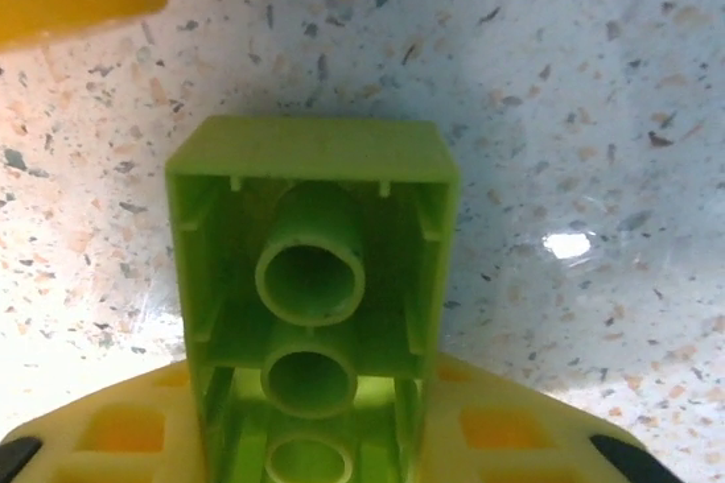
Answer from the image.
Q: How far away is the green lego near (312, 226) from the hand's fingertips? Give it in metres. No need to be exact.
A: 0.04
